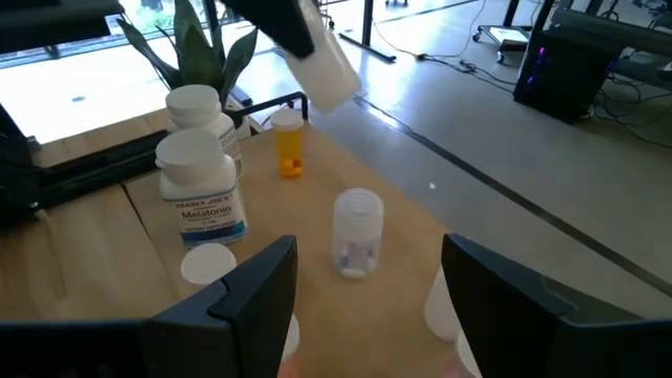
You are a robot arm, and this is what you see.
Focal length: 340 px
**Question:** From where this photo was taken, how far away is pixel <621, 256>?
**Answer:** Roughly 1498 millimeters

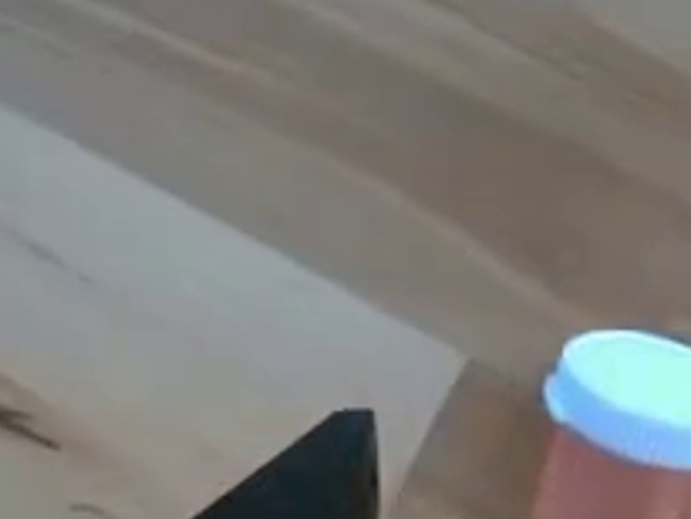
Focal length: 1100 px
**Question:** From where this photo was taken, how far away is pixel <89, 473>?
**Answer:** Roughly 198 millimeters

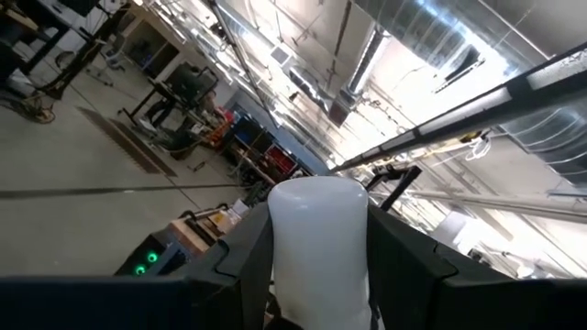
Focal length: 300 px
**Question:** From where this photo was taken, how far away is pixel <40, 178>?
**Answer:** Roughly 2350 millimeters

